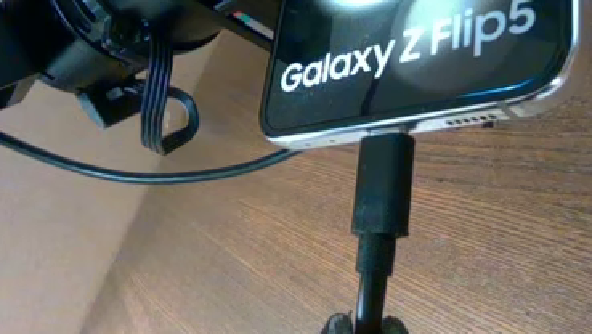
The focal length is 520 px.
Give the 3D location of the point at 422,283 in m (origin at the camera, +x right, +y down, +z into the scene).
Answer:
(0.067, 0.060, 0.266)

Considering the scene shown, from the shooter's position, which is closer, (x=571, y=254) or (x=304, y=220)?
(x=571, y=254)

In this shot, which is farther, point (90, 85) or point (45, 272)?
point (45, 272)

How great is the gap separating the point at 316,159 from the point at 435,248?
0.511ft

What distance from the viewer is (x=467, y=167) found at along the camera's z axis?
0.270 metres

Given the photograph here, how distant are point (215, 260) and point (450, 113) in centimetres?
42.2

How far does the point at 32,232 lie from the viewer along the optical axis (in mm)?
710

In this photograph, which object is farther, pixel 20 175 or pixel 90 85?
pixel 20 175

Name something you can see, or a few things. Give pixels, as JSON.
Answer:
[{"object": "charger cable", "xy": [371, 270]}]

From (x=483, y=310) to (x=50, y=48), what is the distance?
211 mm

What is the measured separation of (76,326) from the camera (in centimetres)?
74.0

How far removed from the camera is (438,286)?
0.843 feet

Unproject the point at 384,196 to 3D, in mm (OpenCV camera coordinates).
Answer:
(16, 5, 92)

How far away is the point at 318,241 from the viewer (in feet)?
1.182

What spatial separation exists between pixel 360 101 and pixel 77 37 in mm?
139

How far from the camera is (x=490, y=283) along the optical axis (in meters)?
0.231

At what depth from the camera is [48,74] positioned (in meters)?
0.228

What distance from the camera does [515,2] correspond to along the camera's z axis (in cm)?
8.1
